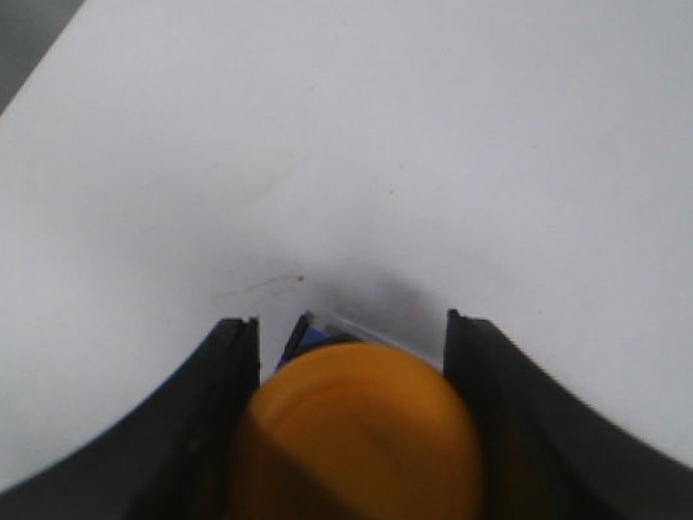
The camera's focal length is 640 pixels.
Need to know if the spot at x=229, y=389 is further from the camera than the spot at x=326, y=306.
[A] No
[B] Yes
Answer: [A]
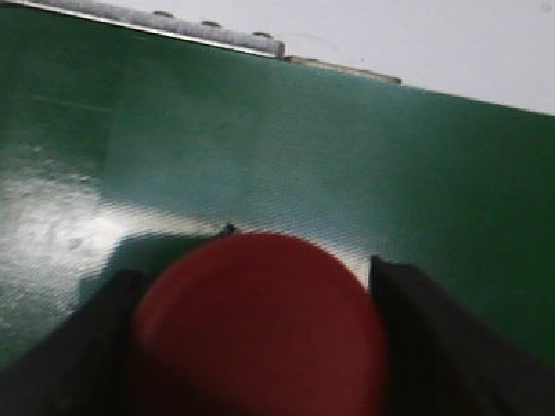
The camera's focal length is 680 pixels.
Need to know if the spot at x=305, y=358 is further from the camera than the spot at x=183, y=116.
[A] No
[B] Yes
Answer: [A]
